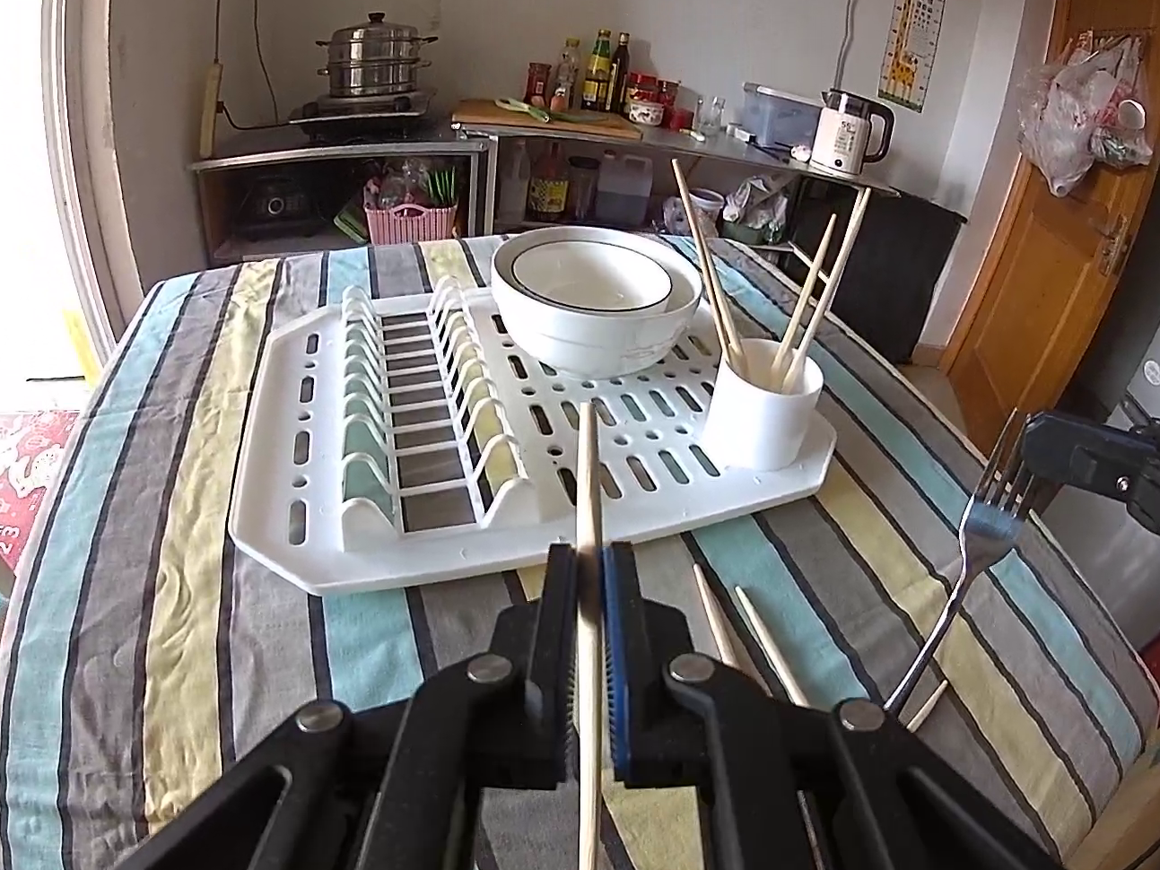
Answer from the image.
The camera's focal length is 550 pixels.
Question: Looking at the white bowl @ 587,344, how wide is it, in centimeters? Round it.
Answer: 14 centimeters wide.

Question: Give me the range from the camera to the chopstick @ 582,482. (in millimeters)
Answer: Close to 144 millimeters.

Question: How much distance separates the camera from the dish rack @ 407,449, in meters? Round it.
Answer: Roughly 0.33 meters from the viewpoint.

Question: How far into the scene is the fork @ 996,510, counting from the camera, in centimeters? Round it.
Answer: It's roughly 15 centimeters from the lens.

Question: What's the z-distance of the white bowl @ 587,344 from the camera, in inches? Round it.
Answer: Looks like 14 inches.

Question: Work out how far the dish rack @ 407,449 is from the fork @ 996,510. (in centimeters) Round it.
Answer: Best guess: 31 centimeters.

